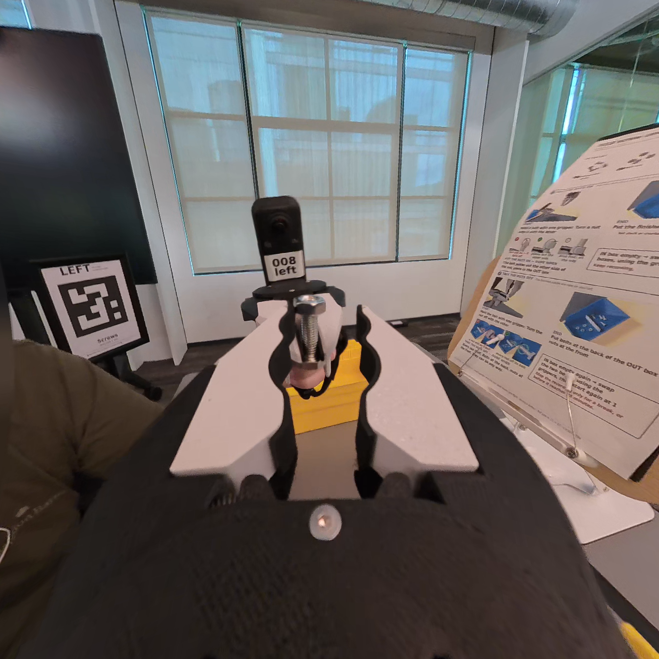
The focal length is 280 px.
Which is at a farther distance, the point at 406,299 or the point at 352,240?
the point at 406,299

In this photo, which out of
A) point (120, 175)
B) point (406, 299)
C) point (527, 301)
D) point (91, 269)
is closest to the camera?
point (527, 301)

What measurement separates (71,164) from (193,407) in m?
1.674

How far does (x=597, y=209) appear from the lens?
36.7cm

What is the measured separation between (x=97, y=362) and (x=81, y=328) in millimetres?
112

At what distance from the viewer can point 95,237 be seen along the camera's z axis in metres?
1.265

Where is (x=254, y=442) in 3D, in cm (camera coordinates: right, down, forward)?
(-1.8, 2.8, 6.8)

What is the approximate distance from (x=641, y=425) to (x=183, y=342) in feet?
10.264

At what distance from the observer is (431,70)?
2794mm

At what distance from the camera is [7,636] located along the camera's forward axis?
0.292 m

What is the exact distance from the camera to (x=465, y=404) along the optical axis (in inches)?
3.09

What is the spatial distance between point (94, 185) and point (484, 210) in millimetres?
3433

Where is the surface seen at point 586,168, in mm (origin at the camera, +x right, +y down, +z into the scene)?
(396, -249, 427)

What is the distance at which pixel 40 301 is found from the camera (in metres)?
0.690

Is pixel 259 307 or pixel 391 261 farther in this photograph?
pixel 391 261

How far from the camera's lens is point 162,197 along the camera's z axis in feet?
8.222

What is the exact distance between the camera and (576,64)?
118.87 inches

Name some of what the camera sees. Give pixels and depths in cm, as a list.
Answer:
- nut (308, 365): 16.3 cm
- slanted instruction board (570, 303): 36.2 cm
